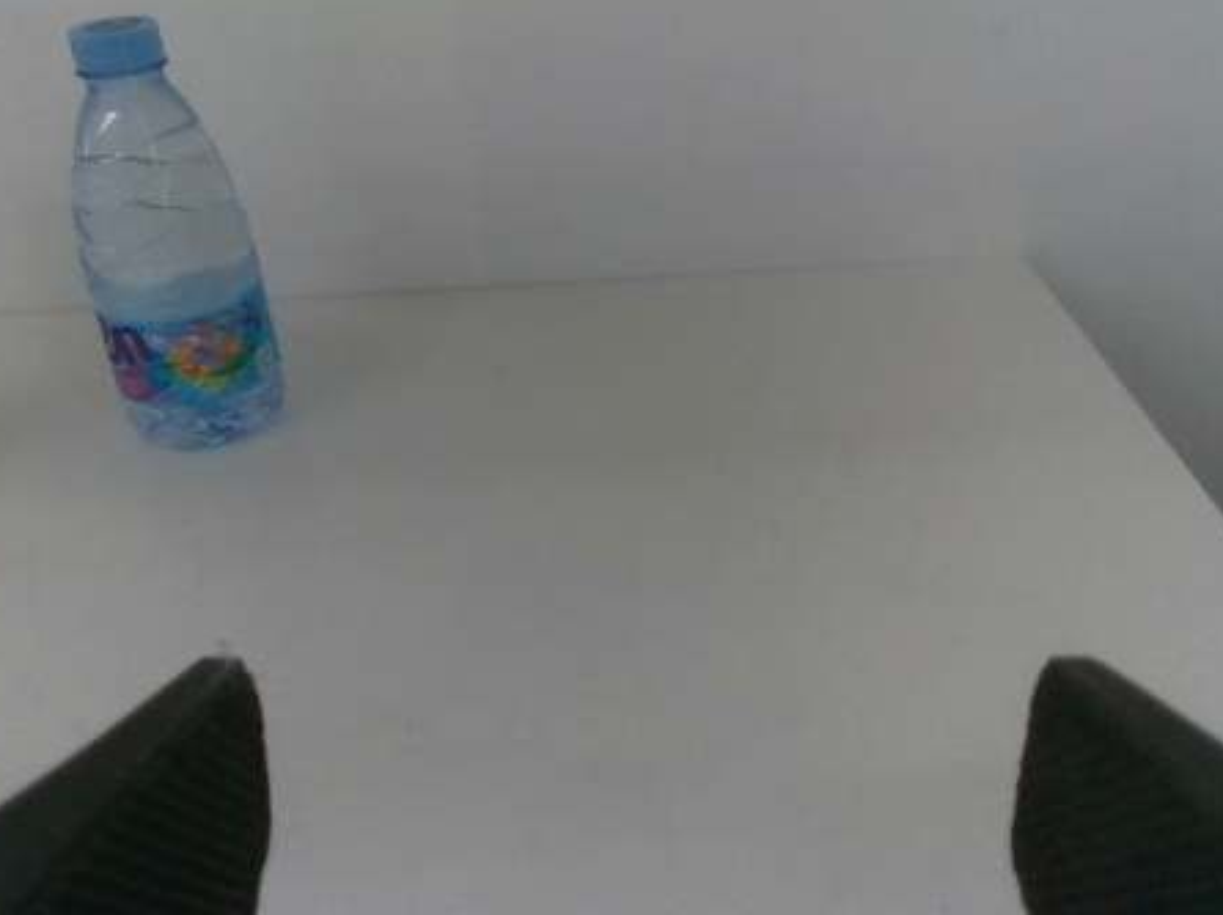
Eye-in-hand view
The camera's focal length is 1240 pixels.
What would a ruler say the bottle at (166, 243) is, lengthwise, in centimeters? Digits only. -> 17.0
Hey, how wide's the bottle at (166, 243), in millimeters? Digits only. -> 63
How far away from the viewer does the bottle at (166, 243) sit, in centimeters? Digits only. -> 47.7
